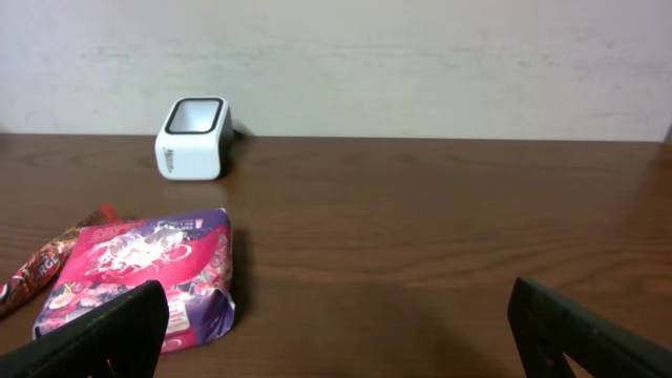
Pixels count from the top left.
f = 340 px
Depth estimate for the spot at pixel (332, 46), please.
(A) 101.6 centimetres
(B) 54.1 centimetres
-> (B) 54.1 centimetres
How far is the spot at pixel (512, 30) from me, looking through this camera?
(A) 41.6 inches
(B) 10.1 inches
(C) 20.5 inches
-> (C) 20.5 inches
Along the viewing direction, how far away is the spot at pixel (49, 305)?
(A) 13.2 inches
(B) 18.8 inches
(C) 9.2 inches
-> (C) 9.2 inches
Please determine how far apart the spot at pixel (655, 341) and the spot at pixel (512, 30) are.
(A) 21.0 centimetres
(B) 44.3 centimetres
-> (B) 44.3 centimetres
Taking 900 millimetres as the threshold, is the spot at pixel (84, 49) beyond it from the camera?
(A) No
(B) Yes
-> (A) No
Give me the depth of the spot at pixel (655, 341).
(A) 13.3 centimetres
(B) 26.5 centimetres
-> (B) 26.5 centimetres
